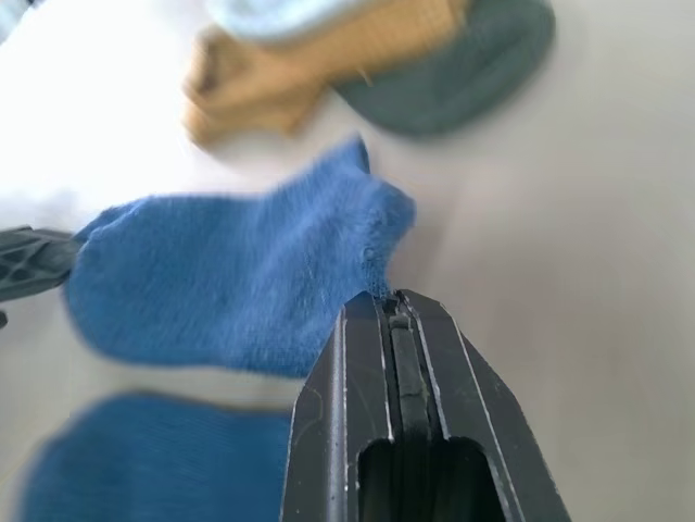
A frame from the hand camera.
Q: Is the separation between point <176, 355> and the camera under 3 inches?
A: no
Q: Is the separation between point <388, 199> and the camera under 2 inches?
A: no
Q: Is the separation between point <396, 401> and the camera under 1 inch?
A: no
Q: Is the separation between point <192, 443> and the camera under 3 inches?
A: no
